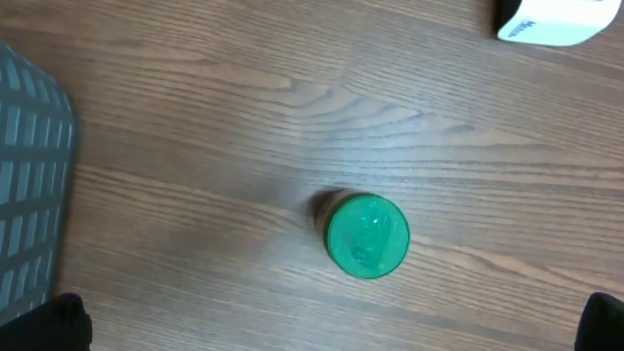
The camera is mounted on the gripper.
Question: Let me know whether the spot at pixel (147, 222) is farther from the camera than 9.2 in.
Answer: yes

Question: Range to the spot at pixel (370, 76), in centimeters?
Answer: 42.1

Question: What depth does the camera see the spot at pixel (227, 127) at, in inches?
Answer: 16.1

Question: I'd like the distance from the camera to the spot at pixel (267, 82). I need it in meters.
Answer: 0.412

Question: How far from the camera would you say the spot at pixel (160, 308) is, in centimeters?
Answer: 40.7

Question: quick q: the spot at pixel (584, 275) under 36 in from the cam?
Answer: yes

